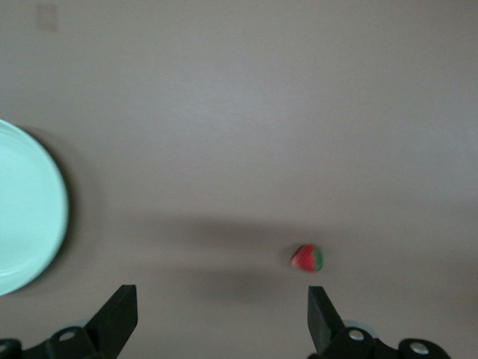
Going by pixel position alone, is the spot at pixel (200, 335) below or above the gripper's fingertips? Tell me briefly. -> The spot at pixel (200, 335) appears below the gripper's fingertips in the picture.
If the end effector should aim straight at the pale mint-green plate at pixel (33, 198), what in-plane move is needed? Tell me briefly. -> Approximately 8.8 inches to the left and 1.2 inches up.
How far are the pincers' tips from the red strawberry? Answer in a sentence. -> It's 6.8 inches.
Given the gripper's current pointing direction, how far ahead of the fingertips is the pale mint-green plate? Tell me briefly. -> 6.4 inches more.
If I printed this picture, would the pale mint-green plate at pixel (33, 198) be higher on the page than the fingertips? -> Yes.
